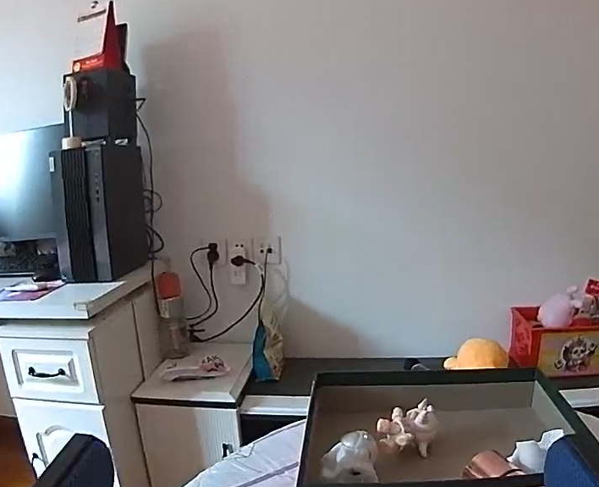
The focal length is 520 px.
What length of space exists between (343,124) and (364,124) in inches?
2.50

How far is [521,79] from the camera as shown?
1.47m

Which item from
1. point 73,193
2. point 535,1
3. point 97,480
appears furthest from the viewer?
point 535,1

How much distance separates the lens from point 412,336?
1.60m

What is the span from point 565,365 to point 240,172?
1135 millimetres

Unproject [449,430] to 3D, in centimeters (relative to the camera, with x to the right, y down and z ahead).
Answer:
(17.1, 21.2, 55.2)

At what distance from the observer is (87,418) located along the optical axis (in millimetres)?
1168

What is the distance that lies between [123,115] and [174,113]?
204 millimetres

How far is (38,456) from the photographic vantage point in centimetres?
121.0

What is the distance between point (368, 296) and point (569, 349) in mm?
637

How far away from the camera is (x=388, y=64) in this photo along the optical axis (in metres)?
1.51

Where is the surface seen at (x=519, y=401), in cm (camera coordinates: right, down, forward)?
(27.4, 19.3, 58.7)

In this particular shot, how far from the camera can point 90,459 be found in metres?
0.09

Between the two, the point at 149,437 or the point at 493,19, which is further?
the point at 493,19

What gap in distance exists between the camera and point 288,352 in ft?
5.41

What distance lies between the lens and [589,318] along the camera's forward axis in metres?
1.40

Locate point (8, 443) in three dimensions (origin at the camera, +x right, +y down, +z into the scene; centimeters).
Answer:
(-118.7, 77.5, 175.7)

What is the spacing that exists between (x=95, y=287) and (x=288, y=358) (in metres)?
0.66

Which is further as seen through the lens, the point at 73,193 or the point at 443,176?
the point at 443,176

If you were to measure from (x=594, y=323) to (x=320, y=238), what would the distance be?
2.897ft

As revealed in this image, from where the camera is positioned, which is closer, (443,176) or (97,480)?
(97,480)

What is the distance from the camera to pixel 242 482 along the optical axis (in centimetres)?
47.1

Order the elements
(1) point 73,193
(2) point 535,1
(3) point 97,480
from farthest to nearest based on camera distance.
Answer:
(2) point 535,1 → (1) point 73,193 → (3) point 97,480
